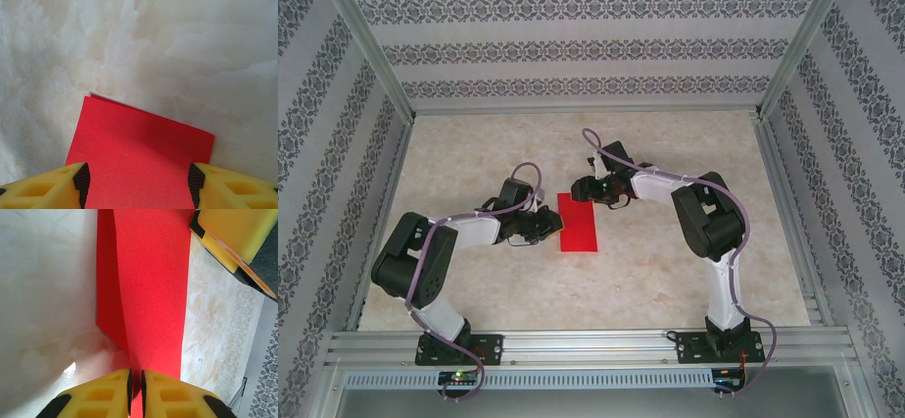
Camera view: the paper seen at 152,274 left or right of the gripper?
Right.
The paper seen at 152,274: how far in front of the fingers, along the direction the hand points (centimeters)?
About 5.7cm.
